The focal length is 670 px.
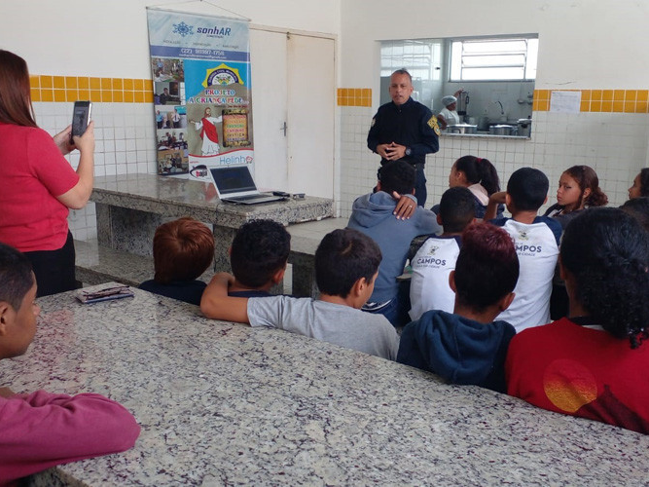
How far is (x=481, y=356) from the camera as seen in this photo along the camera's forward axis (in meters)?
1.64

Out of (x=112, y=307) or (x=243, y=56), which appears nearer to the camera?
(x=112, y=307)

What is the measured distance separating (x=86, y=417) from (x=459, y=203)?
2.22 m

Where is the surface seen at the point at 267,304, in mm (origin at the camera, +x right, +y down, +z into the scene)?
(-175, 186, 2057)

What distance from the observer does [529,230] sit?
9.55 feet

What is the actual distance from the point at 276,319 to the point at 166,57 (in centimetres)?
482

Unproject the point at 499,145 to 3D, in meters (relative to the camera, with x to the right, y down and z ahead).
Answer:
(1.87, -1.04, 7.21)

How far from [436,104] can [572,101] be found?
3680 millimetres

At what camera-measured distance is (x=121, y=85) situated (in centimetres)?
589

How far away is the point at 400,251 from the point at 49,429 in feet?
8.02

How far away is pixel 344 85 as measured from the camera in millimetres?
8293

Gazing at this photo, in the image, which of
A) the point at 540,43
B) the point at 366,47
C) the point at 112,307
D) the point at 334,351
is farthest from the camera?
the point at 366,47

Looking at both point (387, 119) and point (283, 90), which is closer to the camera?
point (387, 119)

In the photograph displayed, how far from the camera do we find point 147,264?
426 centimetres

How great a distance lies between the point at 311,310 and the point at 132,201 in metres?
2.51

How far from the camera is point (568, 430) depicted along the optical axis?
54.2 inches

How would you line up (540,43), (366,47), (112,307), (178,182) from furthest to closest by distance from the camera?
(366,47) > (540,43) > (178,182) > (112,307)

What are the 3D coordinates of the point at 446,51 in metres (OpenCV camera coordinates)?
(1.82, -2.87, 10.09)

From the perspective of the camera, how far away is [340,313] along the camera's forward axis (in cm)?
209

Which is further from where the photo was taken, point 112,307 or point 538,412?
point 112,307

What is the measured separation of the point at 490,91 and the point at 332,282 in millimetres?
8313

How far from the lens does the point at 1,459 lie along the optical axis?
1.17 m

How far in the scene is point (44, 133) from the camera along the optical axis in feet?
8.17
